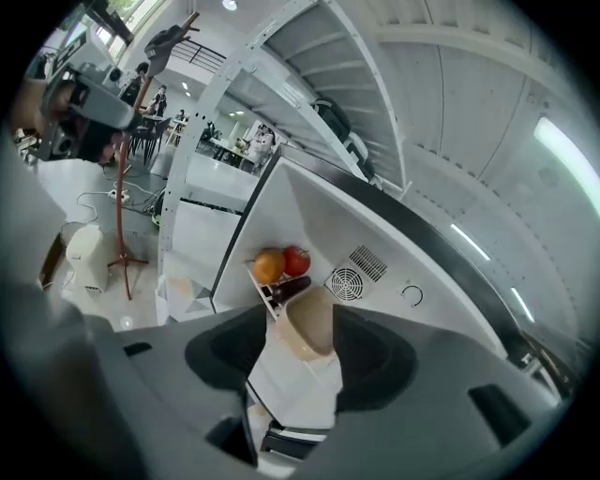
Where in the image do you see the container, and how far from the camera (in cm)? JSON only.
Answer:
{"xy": [309, 323], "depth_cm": 22.1}

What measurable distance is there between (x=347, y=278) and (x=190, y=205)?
108.3 cm

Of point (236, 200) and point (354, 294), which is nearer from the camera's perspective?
point (354, 294)

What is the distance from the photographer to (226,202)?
47.2 cm

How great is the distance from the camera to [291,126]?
69.8cm

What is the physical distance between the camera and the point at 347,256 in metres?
0.344

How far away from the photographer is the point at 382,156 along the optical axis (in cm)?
113.5

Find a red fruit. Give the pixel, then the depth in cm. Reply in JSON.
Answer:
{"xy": [296, 261], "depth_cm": 35.2}

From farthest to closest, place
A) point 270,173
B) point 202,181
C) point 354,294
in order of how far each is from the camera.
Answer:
point 202,181 → point 354,294 → point 270,173

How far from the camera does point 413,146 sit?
1.808 meters

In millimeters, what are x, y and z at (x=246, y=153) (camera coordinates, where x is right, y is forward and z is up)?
(-962, 2248, 1529)

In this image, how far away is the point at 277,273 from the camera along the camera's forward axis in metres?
0.287

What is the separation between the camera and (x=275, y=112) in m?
0.583

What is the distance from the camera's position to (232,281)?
1.115 feet

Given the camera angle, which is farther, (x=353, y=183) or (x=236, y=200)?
(x=236, y=200)

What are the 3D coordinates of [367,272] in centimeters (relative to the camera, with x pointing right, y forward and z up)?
(16.1, 31.0, -8.1)

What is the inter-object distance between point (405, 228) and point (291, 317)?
0.203m

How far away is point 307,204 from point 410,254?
0.242 meters

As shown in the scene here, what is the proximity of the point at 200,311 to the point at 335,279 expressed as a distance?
40.6 cm
